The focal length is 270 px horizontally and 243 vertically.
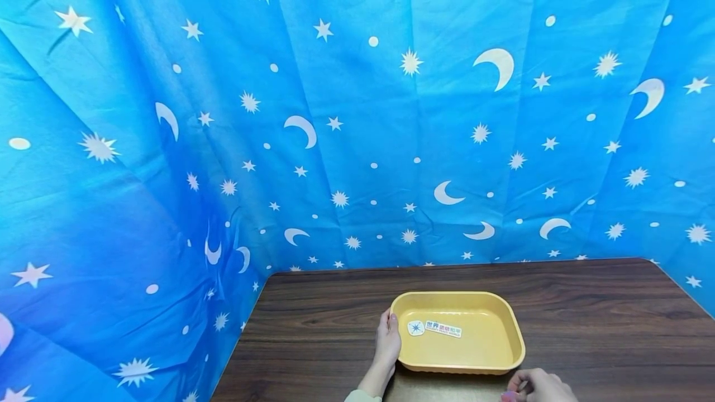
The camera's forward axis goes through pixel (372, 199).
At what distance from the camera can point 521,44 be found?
44.4 centimetres

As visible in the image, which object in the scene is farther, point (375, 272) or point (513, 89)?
point (375, 272)

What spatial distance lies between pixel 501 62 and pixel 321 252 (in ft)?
2.024

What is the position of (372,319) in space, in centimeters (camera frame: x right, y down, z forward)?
(0.0, 30.9, 63.7)

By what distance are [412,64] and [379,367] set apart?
56.2 cm

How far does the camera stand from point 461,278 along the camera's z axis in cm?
70.7

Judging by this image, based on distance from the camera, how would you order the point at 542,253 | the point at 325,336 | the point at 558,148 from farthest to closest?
1. the point at 542,253
2. the point at 325,336
3. the point at 558,148

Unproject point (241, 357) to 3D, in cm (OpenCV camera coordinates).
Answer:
(-28.9, 38.7, 60.6)

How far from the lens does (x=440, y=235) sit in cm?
67.9

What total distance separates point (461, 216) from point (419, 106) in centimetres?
29.5

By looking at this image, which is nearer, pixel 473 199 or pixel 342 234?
pixel 473 199

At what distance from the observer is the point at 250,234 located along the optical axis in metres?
0.689

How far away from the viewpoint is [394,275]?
2.426ft

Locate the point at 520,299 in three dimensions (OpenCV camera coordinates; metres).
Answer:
(0.337, 0.253, 0.626)

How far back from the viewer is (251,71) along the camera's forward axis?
481mm

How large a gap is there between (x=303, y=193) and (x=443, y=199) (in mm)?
318

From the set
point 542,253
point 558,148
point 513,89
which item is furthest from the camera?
point 542,253

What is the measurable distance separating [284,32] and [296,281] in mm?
653

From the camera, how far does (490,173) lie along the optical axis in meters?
0.559

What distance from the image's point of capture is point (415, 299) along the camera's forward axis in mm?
616

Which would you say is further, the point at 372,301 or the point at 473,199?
the point at 372,301

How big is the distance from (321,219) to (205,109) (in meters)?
0.347

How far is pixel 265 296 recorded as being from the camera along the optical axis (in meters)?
0.769
